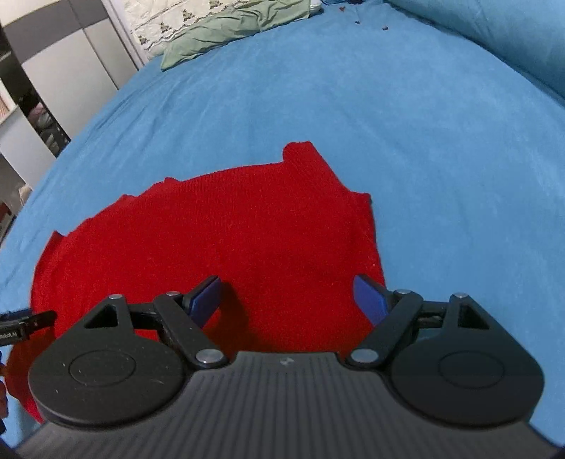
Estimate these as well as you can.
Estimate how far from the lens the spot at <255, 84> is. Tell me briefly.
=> The distance from the camera to the spot at <255, 84> is 38.2 centimeters.
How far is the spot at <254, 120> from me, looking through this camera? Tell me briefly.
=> The distance from the camera to the spot at <254, 120> is 29.6 centimeters.
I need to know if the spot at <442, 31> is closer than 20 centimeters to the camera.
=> no
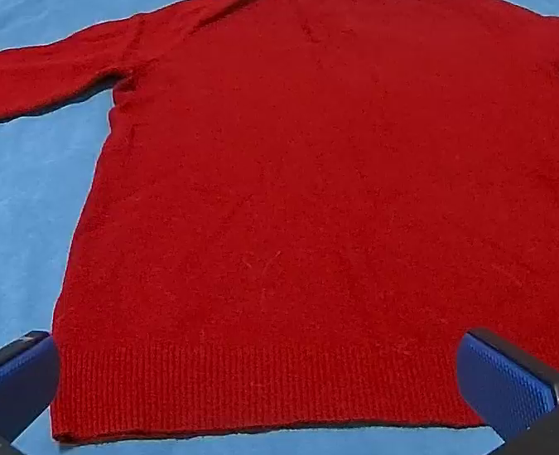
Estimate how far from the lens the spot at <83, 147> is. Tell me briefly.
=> The distance from the camera to the spot at <83, 147> is 48.0 centimeters.
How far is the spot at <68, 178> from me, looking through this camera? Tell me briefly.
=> The distance from the camera to the spot at <68, 178> is 45.3 centimeters.
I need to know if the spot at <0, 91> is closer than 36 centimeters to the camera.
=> no
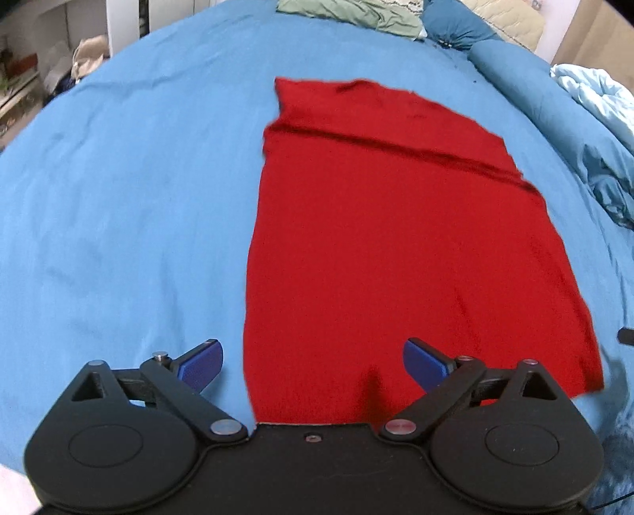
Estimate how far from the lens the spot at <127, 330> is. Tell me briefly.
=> The distance from the camera to the spot at <127, 330> is 17.6 centimeters.
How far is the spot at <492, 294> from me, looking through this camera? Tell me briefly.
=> The distance from the camera to the spot at <492, 294> is 25.5 centimeters.
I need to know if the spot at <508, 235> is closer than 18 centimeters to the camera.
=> no
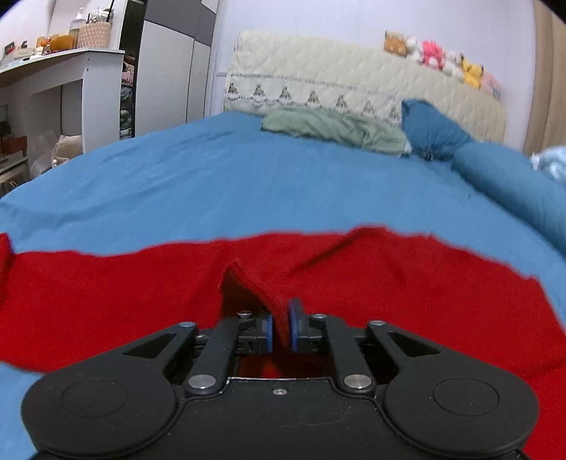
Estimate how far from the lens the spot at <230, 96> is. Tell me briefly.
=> The distance from the camera to the spot at <230, 96> is 129.0 centimeters.
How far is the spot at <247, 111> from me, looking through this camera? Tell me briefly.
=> The distance from the camera to the spot at <247, 111> is 131.1 centimeters.
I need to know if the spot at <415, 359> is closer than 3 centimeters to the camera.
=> no
